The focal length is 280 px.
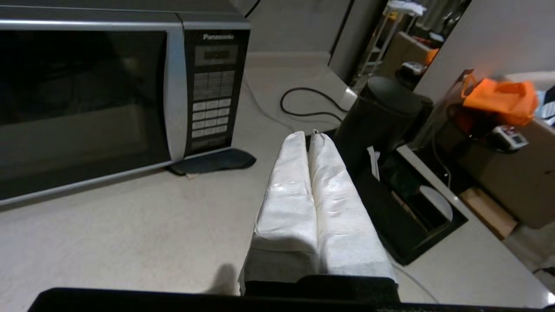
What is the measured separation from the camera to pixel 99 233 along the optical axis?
42.8 centimetres

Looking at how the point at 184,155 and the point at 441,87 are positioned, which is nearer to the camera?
the point at 184,155

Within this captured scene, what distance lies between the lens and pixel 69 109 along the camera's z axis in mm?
343

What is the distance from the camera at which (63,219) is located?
43.0 cm

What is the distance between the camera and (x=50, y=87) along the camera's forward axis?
315 mm

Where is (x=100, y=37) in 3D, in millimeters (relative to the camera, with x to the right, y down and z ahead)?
(-194, -130, 302)

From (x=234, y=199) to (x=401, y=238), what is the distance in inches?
12.40

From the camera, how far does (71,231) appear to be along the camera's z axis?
0.421 meters

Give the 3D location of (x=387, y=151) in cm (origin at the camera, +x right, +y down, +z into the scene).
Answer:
(22.0, -1.0, 55.9)

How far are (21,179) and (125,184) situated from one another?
144 mm

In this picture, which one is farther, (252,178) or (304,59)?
(304,59)

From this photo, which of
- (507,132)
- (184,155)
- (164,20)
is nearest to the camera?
(164,20)

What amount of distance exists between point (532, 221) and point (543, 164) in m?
0.347

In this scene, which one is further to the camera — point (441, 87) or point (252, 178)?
point (441, 87)

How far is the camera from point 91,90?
34.0cm

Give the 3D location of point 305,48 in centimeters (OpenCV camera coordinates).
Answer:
(8.5, -34.0, 87.3)

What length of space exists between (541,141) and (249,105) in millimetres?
1472

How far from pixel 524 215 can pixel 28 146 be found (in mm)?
2051

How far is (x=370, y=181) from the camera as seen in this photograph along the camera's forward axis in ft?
1.787

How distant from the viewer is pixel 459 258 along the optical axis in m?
0.550

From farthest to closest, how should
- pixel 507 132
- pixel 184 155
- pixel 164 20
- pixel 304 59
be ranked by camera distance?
1. pixel 507 132
2. pixel 304 59
3. pixel 184 155
4. pixel 164 20

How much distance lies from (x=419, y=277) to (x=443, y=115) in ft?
4.474

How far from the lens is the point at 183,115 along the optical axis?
16.60 inches
